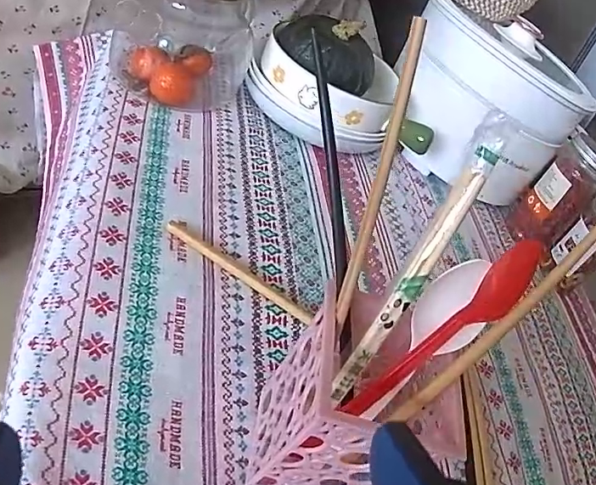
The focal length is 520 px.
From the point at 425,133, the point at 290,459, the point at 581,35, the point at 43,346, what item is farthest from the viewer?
the point at 581,35

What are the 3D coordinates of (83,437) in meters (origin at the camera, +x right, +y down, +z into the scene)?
(-0.108, 0.100, 0.239)

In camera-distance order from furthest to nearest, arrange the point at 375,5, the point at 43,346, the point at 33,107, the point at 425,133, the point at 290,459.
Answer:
the point at 375,5, the point at 33,107, the point at 425,133, the point at 43,346, the point at 290,459

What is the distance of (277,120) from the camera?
1.653 feet

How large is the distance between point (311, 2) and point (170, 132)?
394 mm

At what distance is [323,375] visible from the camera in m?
0.209

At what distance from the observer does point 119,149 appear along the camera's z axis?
398mm

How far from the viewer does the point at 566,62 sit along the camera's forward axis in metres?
0.711

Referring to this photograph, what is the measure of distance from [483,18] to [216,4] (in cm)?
31.6

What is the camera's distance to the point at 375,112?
19.22 inches

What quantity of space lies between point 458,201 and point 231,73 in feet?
1.201

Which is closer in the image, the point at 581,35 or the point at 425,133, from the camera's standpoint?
the point at 425,133

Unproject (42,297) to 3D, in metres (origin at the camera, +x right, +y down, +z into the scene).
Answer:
(-0.154, 0.032, 0.290)

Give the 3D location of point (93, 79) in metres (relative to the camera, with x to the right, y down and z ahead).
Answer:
(-0.196, -0.167, 0.476)

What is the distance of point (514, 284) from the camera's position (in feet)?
0.713

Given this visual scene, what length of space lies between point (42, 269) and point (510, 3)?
54.3 centimetres

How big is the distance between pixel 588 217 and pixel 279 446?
1.513 feet

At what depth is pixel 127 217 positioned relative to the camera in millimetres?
353

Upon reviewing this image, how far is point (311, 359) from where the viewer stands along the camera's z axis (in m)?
0.234

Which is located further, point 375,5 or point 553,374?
point 375,5

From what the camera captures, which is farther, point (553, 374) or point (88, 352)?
point (553, 374)

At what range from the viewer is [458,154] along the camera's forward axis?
54.9 centimetres

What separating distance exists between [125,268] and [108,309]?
3.5 centimetres
